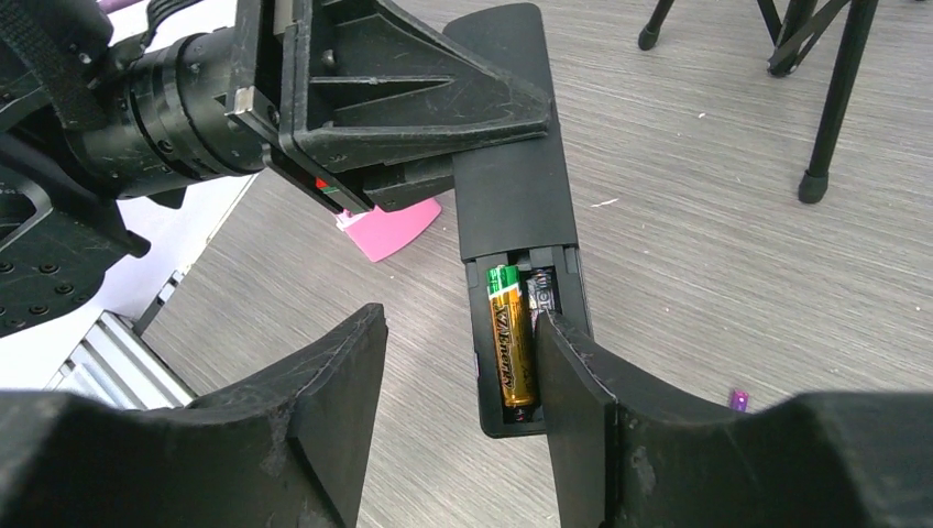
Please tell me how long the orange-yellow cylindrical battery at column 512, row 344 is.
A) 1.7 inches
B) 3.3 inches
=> A)
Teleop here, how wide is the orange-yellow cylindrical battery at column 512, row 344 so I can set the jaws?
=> 0.4 inches.
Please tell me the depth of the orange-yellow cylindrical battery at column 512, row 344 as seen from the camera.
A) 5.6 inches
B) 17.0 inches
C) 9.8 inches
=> A)
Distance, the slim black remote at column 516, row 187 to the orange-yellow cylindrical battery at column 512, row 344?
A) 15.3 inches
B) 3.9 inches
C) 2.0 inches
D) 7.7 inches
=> C)
